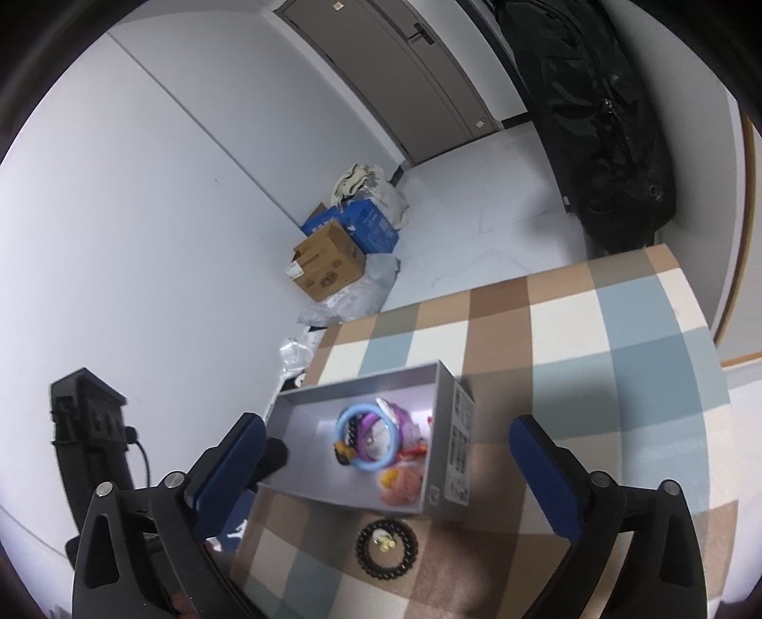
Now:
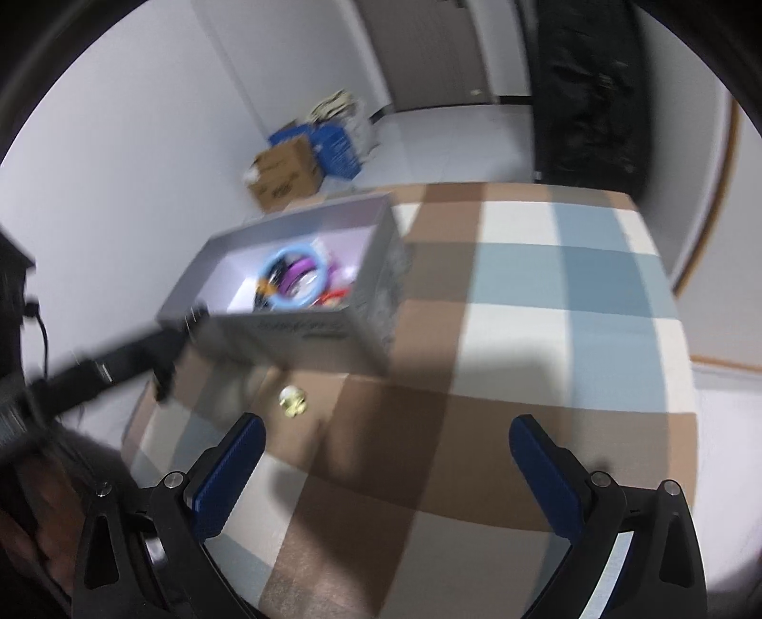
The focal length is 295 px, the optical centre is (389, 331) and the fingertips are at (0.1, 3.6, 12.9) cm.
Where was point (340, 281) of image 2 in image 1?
[411, 439]
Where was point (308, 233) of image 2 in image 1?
[371, 392]
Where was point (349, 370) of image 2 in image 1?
[433, 520]
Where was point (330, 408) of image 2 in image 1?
[420, 554]
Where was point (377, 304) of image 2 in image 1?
[450, 477]
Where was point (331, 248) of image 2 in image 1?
[395, 404]
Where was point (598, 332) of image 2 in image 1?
[653, 448]
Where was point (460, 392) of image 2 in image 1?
[528, 531]
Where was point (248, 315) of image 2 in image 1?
[341, 505]
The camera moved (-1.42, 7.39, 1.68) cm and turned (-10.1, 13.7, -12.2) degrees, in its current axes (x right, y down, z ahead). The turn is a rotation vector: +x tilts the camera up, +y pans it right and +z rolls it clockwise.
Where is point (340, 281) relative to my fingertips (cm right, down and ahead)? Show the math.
Match in image 1: (411, 439)
Lens distortion: small
With the camera's turn undone = (411, 439) rotated by (10.1, -13.7, 12.2) degrees = (324, 379)
Parallax in y = 379 - 281 = 98 px
Pixels from centre = 379 - 331 = 48 px
Depth = (focal length · move down - pixels from centre · move ahead) / parallax = (295 · 7.39 - 48 · 1.68) / 98 = (2180.05 - 80.64) / 98 = 2099.41 / 98 = 21.4 cm
Right of the camera = (x - centre x) · depth / focal length = (340 - 389) · 21.4 / 295 = -3.6 cm
Down from the camera = (y - centre y) · depth / focal length = (281 - 331) · 21.4 / 295 = -3.6 cm
From the fingertips = (right, down, depth) - fingertips = (-3.6, -3.6, 21.4) - (0.1, 3.6, 12.9) = (-3.7, -7.2, 8.5) cm
Between the fingers? no
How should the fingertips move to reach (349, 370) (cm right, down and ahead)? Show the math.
Match in image 1: (433, 520)
Lens distortion: too large to triangulate
Depth by eye ≈ 16.9 cm
Right of the camera = (x - centre x) · depth / focal length = (349 - 389) · 16.9 / 295 = -2.3 cm
Down from the camera = (y - centre y) · depth / focal length = (370 - 331) · 16.9 / 295 = 2.2 cm
From the fingertips = (right, down, depth) - fingertips = (-2.3, 2.2, 16.9) - (0.1, 3.6, 12.9) = (-2.4, -1.4, 4.0) cm
Between the fingers? no
